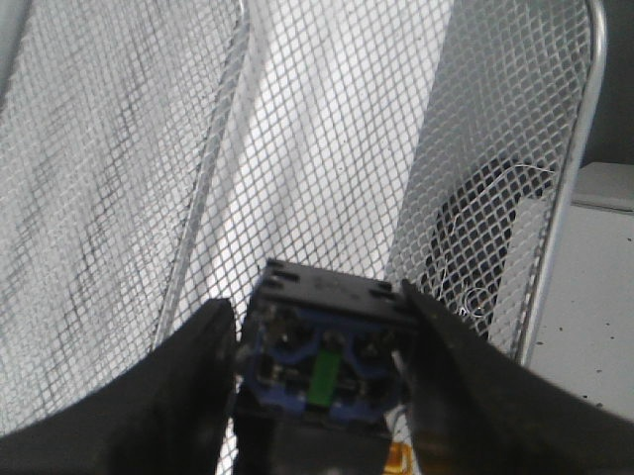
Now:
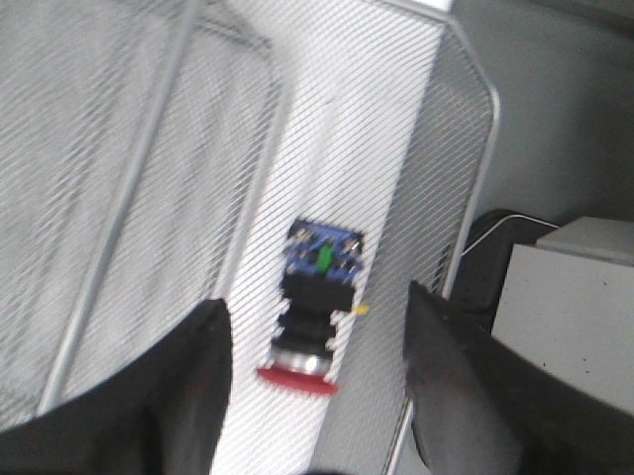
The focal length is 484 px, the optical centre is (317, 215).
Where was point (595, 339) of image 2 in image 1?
[623, 304]
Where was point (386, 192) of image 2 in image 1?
[404, 169]
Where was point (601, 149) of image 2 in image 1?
[608, 86]
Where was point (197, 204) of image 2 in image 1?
[140, 204]
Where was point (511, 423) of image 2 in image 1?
on the gripper
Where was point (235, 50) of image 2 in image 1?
out of view
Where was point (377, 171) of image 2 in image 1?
[390, 141]
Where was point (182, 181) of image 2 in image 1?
[115, 173]
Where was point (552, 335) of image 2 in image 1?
[571, 299]
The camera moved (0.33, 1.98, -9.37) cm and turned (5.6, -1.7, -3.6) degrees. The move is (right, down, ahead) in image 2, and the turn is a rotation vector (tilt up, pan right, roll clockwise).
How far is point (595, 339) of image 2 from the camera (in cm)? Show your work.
Same point in image 1: (623, 304)
Lens distortion: small
With the camera's turn undone = (623, 304) rotated by (-5.6, 1.7, 3.6) degrees = (644, 377)
Disparity in x = 644 - 595 = 49 px
Pixels from centre = 644 - 317 = 327 px
Depth = (focal length * move right - pixels from centre * move ahead) / disparity = (484 * 0.33 - 327 * (-9.37)) / 49 = (159.72 - (-3063.99)) / 49 = 3223.71 / 49 = 65.8 cm
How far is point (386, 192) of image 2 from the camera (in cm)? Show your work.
Same point in image 1: (404, 169)
Lens distortion: small
With the camera's turn undone = (404, 169) rotated by (-5.6, 1.7, 3.6) degrees = (420, 222)
Disparity in x = 420 - 386 = 34 px
Pixels from centre = 420 - 317 = 103 px
Depth = (focal length * move right - pixels from centre * move ahead) / disparity = (484 * 0.33 - 103 * (-9.37)) / 34 = (159.72 - (-965.11)) / 34 = 1124.83 / 34 = 33.1 cm
